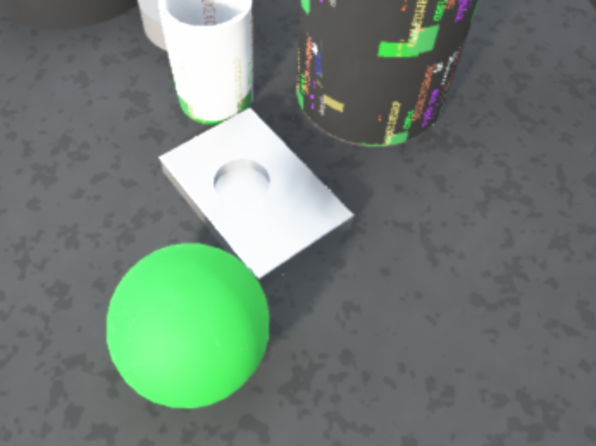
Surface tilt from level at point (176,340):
34 deg
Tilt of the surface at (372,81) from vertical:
0 deg
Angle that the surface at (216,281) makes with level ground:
25 deg
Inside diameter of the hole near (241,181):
25 mm
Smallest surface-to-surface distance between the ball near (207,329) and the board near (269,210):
10 mm
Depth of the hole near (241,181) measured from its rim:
7 mm
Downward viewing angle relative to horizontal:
58 deg
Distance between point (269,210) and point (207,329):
81 mm
